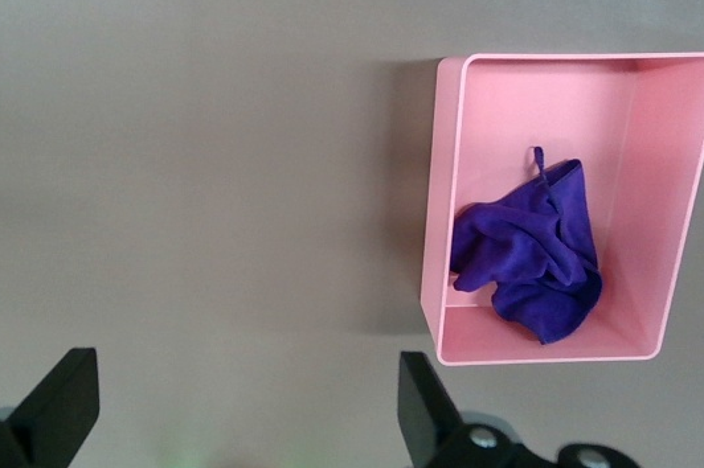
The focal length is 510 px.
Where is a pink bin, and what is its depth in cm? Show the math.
Position in the image: (623, 114)
Edge pixels: (564, 56), (564, 360)
Size in pixels = 360 - 56 = 304 px
True size ≈ 32.9 cm
Depth = focal length * true size / size in pixels = 510 * 32.9 / 304 = 55.2 cm
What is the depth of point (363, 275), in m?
0.617
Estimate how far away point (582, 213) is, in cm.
58.5
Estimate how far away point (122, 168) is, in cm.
57.0
